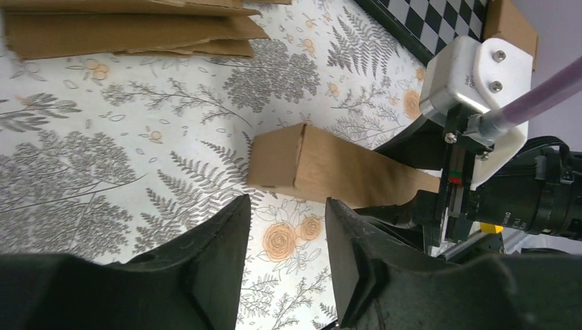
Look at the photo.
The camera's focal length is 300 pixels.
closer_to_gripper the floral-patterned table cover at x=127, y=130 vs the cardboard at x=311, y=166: cardboard
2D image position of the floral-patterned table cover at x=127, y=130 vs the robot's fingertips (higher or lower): higher
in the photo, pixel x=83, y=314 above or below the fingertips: below
